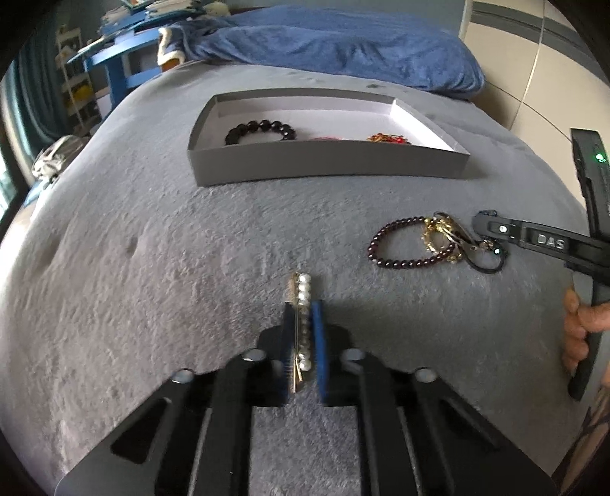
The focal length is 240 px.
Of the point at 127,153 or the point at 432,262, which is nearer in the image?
the point at 432,262

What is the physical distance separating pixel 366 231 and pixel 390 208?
38mm

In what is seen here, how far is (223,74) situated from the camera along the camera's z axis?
50.7cm

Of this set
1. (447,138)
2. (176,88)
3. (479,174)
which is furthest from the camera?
(176,88)

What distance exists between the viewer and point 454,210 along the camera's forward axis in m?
0.192

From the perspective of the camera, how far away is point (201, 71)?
0.527 m

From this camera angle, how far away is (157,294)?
4.71 inches

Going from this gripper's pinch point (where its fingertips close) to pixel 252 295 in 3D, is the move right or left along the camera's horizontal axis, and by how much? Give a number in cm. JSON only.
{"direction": "left", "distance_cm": 2.9}

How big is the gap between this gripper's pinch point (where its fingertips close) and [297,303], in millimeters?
12

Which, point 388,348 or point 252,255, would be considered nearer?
point 388,348

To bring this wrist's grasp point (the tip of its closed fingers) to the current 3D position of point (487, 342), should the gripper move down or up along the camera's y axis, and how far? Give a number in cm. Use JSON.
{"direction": "down", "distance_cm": 2.4}

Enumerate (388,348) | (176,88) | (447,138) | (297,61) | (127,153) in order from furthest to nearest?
(297,61) > (176,88) > (447,138) > (127,153) > (388,348)

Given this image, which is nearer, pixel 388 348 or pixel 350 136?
pixel 388 348

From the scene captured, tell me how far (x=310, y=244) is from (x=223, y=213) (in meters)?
0.067

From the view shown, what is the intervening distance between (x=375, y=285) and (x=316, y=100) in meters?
0.295

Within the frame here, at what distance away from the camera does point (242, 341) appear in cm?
11.0

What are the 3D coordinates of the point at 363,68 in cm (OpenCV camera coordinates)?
(22.1, -70.2, 67.3)

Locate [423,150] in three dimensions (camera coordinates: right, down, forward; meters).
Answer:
(0.113, -0.097, 0.189)

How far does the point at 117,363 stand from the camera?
0.089 metres

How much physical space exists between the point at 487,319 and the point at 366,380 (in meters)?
0.121

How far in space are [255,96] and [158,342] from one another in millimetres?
320

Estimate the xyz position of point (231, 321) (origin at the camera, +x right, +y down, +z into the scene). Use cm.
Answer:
(-3.9, 3.6, 11.6)

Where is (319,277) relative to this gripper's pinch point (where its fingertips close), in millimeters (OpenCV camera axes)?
(8, -20, 6)

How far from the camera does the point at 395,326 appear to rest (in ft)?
0.393

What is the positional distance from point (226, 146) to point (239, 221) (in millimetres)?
58

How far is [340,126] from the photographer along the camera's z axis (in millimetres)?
273

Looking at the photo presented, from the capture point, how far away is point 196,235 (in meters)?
0.149
